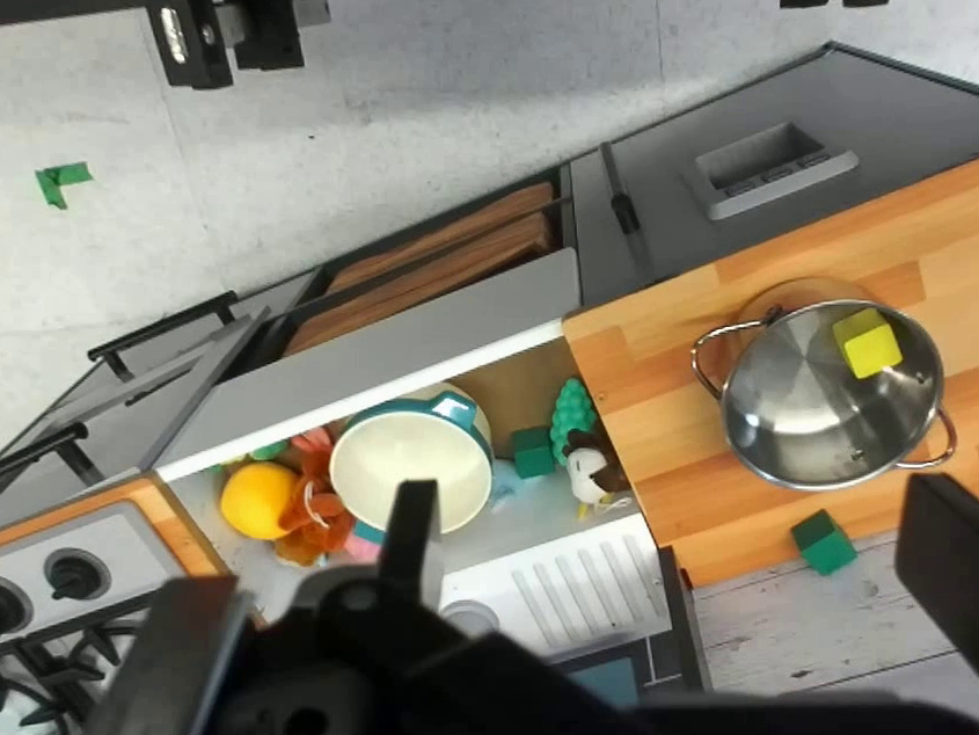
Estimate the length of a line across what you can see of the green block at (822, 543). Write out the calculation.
Real span ≈ 4.2 cm
Opposite edges: (807, 519), (838, 568)
Span in pixels = √((838 - 807)² + (568 - 519)²) = 58 px
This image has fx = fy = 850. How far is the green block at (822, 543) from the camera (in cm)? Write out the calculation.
Distance from the camera = focal length · real span / span in pixels = 850 · 4.2 / 58 = 61.6 cm
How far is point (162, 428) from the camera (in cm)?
71.1
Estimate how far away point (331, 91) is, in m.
1.059
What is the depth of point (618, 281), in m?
0.603
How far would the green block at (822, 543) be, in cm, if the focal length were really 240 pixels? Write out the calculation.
Distance from the camera = focal length · real span / span in pixels = 240 · 4.2 / 58 = 17.4 cm
